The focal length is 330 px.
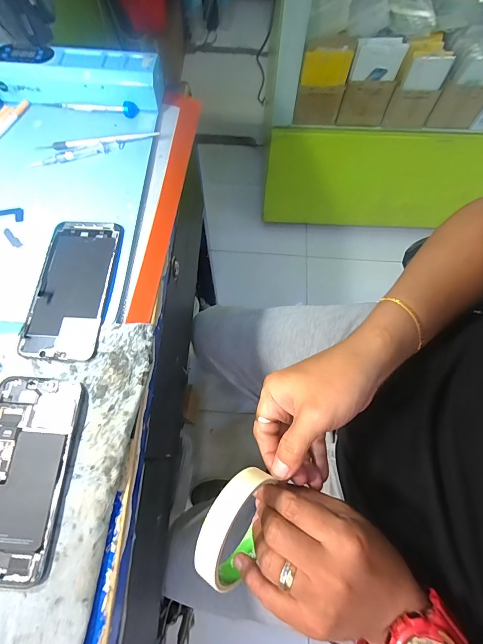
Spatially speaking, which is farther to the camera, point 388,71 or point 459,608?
point 388,71

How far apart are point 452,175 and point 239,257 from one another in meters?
0.749

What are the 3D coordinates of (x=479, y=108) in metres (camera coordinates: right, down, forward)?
(0.627, -0.563, 0.879)

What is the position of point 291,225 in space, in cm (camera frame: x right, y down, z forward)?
(19.7, -38.0, 131.4)

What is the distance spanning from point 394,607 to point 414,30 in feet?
3.422

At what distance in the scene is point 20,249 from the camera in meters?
0.367

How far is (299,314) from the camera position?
0.586 m

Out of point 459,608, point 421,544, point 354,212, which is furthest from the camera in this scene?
point 354,212

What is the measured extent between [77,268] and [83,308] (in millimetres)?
50

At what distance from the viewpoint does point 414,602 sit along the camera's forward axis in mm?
246

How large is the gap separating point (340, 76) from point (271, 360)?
72.5 centimetres

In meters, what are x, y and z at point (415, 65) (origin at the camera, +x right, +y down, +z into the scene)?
(0.406, -0.598, 0.778)

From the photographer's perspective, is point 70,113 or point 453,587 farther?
point 70,113

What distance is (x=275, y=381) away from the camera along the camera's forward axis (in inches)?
11.20

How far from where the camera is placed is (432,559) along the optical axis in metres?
0.284

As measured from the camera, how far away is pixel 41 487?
0.284 metres

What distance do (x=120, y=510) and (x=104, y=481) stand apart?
1.17 inches

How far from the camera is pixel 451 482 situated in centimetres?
27.9

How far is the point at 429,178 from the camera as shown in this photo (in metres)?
1.066

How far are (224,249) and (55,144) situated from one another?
0.880 metres

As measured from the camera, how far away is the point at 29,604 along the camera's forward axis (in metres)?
0.257

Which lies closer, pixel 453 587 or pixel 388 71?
pixel 453 587

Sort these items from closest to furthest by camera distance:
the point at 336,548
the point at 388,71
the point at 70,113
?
the point at 336,548 < the point at 70,113 < the point at 388,71
